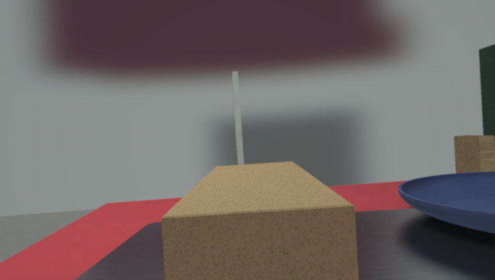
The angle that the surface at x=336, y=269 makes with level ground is 90°.
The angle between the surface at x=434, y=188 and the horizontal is 35°.
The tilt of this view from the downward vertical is 89°.
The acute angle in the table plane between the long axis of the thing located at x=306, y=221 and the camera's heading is 1°.
